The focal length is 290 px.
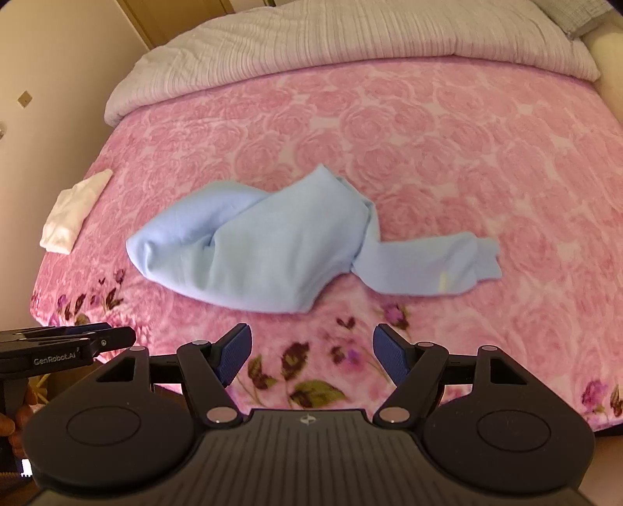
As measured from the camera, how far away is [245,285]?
429 mm

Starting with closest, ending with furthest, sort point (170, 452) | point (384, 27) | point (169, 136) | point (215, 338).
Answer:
1. point (170, 452)
2. point (215, 338)
3. point (384, 27)
4. point (169, 136)

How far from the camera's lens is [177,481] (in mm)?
36

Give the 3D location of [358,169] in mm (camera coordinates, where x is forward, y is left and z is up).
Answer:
(536, -92, 187)

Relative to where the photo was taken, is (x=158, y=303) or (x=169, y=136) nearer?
(x=158, y=303)

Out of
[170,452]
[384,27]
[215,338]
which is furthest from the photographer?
[384,27]

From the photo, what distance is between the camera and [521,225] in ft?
1.299

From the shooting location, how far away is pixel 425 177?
490 millimetres

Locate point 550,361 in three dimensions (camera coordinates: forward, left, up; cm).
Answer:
(29.5, -34.6, -13.7)

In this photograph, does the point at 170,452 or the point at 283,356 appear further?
the point at 283,356

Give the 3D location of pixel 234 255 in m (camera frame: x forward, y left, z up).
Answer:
(0.453, 0.120, 0.018)

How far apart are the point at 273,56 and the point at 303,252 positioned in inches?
27.34

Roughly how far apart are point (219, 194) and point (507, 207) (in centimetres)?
51.7

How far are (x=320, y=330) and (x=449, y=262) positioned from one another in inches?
8.19

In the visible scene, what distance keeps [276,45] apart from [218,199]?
1.957ft

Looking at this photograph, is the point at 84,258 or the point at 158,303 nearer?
the point at 158,303

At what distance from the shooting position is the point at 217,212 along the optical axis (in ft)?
1.637

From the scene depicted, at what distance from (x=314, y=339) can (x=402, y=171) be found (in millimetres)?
345

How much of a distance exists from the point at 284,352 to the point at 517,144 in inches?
24.29

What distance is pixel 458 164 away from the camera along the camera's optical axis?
1.582ft

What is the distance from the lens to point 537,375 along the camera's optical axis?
0.295m

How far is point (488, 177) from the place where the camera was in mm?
453

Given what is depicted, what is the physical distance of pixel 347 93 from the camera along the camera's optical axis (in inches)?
25.26
